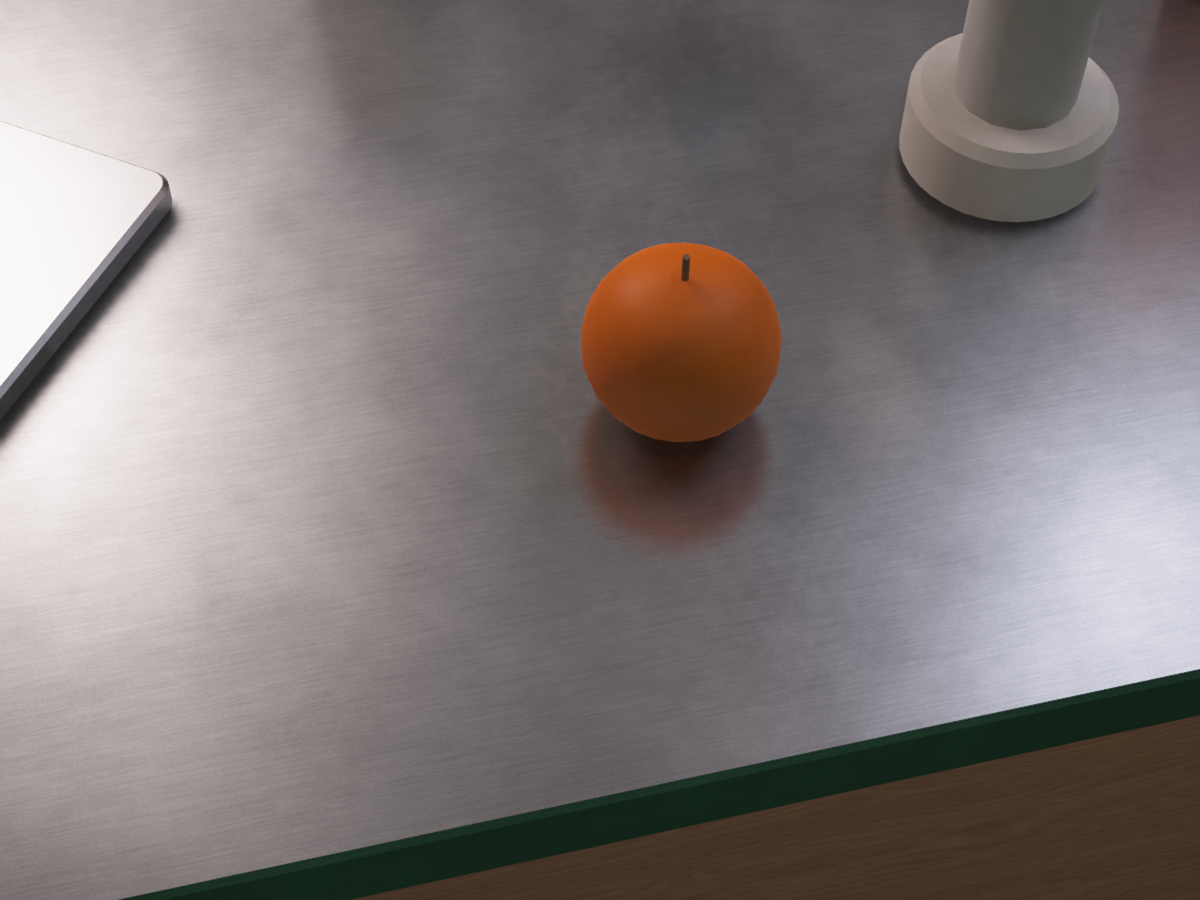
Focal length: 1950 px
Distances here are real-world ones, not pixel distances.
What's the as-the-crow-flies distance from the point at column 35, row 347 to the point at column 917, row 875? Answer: Approx. 98.1 cm.
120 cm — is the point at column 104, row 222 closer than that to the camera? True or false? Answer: True.
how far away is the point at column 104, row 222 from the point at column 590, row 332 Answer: Approx. 19.8 cm.
